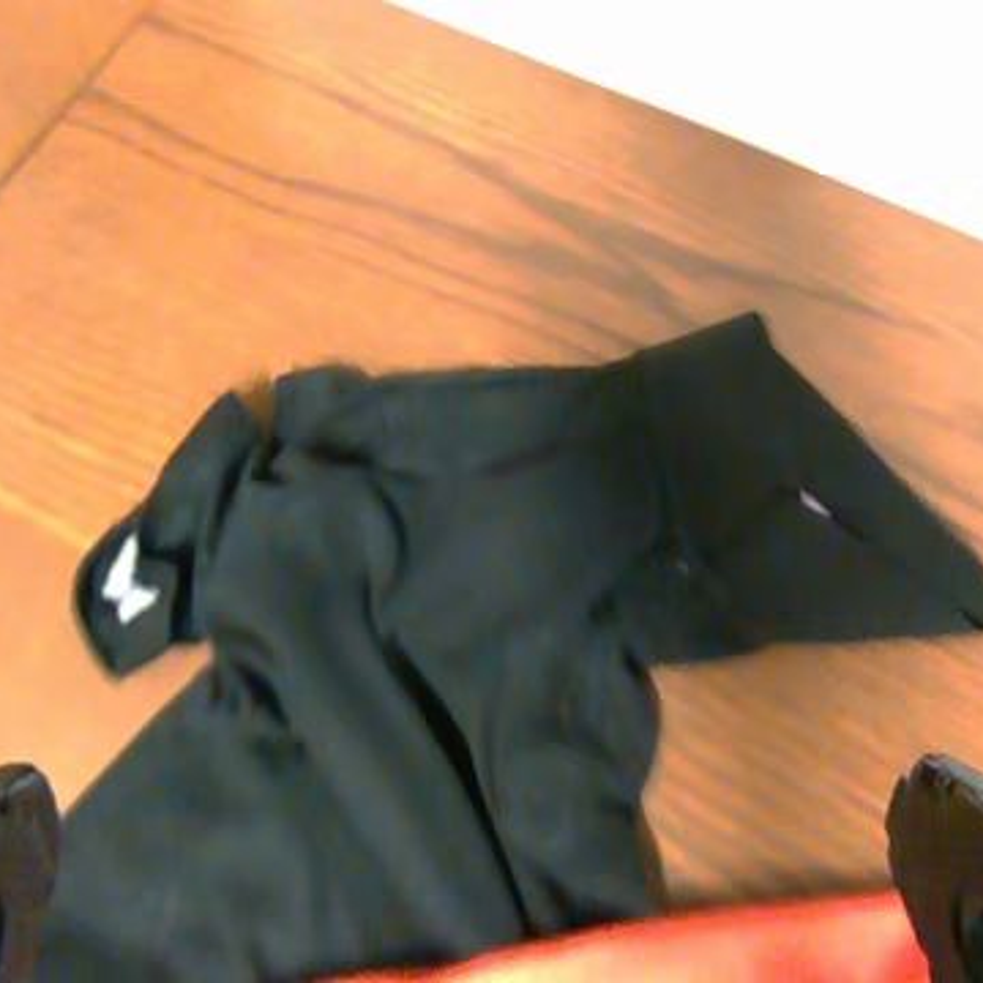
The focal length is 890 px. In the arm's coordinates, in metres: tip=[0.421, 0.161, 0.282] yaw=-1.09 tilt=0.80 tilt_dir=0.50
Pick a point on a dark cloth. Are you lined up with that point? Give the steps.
Dark cloth: at (490, 536)
Going straight down, the gripper lands at: (480, 807)
Error right in the image: about 0.003 m
Error up in the image: about 0.111 m
Image right, in the arm's axes = (cos(yaw), sin(yaw)) = (cos(-1.09), sin(-1.09)) = (0.462, -0.887)
Image up, in the arm's axes = (-sin(yaw), cos(yaw)) = (0.887, 0.462)
Move = error right * image right + error up * image up = 0.003 * (0.462, -0.887) + 0.111 * (0.887, 0.462) = (0.100, 0.049) m
Target = tip + move = (0.421, 0.161) + (0.100, 0.049) = (0.521, 0.210) m
Length of the move = sqrt(0.100^2 + 0.049^2) = 0.111 m
Lined up (within 0.02 m)? 0.111 >= 0.02, so no
